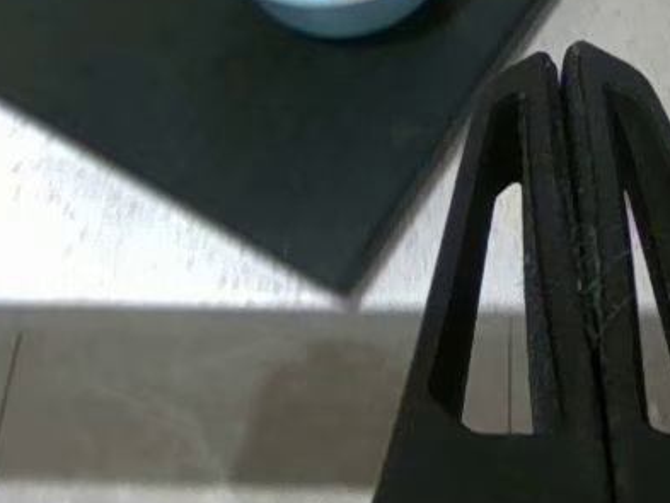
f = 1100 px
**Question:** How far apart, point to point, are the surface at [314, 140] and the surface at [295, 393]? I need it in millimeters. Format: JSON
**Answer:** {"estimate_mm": 877}

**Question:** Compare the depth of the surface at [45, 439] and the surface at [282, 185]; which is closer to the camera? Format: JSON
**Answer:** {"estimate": "surface at [282, 185]"}

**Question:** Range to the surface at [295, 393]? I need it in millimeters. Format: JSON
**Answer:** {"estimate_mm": 1334}

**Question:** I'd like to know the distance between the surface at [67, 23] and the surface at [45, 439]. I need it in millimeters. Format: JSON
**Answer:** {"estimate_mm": 911}

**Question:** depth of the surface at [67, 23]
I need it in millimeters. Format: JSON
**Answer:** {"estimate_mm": 528}

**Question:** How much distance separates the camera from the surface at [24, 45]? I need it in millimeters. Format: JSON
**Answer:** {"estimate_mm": 526}

